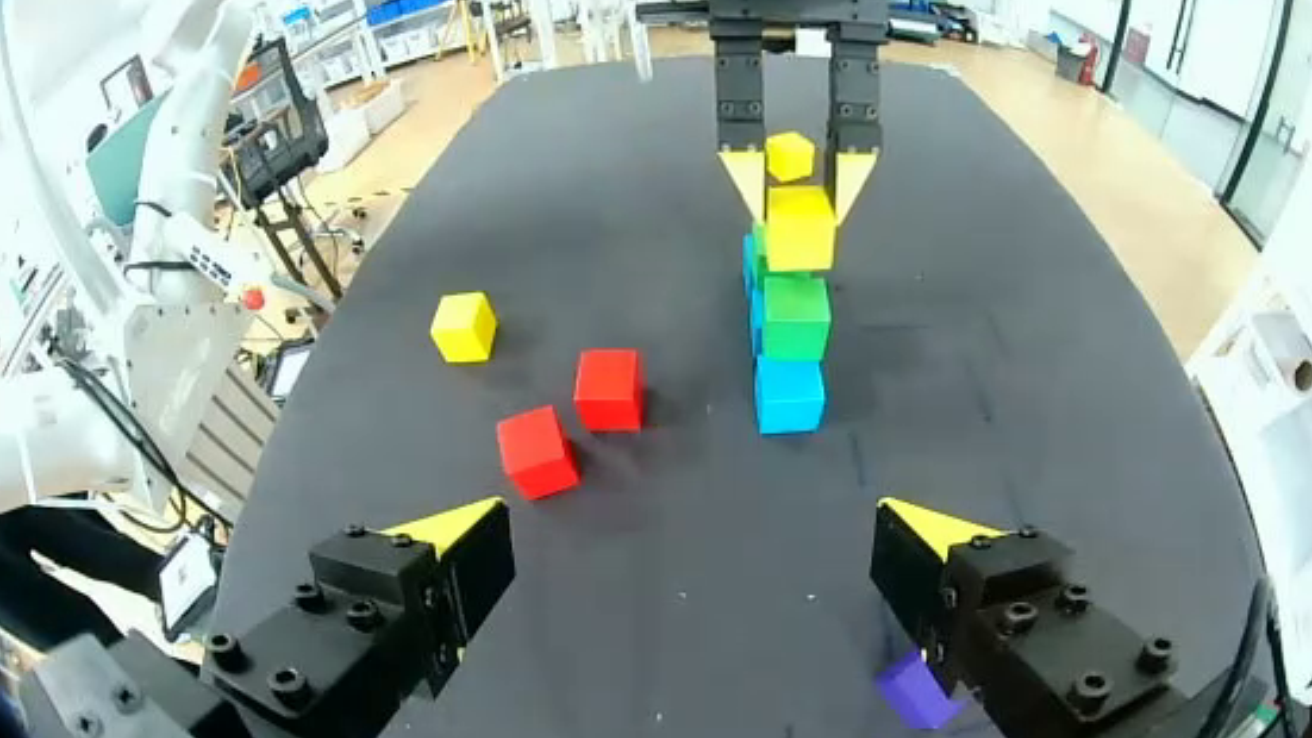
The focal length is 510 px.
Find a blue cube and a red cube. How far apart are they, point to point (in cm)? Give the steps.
Blue cube: pixel (786, 384), depth ≈ 23.8 cm
Red cube: pixel (608, 384), depth ≈ 24.2 cm
Gap across the image ≈ 8.6 cm
Depth gap = 24.2 − 23.8 = 0.4 cm
Distance = √(gap across the image² + depth gap²) = √(8.6² + 0.4²) = 8.6 cm
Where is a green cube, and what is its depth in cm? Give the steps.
Position in the image: (798, 313)
Edge pixels: (796, 274), (796, 360)
Apparent size = 360 − 274 = 86 px
True size ≈ 4.2 cm
Depth = focal length × true size / apparent size = 510 × 4.2 / 86 = 24.9 cm
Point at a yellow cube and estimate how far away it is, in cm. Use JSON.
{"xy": [465, 322], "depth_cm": 27.2}
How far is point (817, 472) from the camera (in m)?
0.24
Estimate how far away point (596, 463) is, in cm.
24.5
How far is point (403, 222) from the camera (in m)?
0.41
